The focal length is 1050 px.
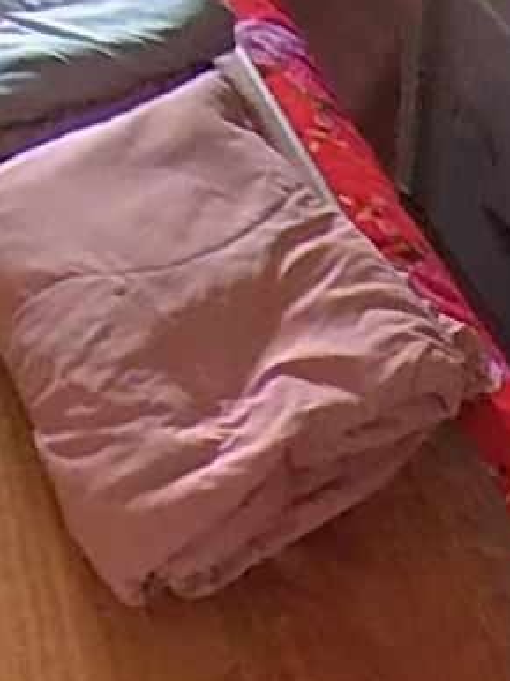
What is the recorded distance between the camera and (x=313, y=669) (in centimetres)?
79.2

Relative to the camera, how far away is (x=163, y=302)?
900 mm

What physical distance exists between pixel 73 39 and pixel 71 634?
0.693m

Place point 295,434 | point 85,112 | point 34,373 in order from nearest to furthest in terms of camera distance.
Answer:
point 295,434 < point 34,373 < point 85,112

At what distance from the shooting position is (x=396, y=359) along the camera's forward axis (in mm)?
846

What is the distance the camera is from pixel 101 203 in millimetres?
974

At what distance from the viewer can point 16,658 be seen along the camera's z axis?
0.828 metres

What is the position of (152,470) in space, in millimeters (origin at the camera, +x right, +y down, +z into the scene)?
(-77, 99, 805)

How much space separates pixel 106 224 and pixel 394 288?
271mm

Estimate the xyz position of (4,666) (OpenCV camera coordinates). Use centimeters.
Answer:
(-19.2, 25.1, 82.6)

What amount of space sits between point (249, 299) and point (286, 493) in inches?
6.77

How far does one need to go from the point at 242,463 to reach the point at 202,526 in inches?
2.34

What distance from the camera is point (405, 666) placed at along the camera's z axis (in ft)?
2.581

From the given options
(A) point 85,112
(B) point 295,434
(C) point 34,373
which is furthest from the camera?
(A) point 85,112

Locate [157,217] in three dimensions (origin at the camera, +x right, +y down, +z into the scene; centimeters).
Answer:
(-8.9, -11.3, 97.7)

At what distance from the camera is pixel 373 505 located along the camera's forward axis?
0.869 metres

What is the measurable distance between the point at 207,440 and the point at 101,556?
0.393 feet

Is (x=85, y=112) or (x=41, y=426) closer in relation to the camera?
(x=41, y=426)

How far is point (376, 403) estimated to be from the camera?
2.720 ft

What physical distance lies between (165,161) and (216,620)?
42.6 cm

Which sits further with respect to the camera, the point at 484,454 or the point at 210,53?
the point at 210,53

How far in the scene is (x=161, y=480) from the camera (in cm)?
80.4
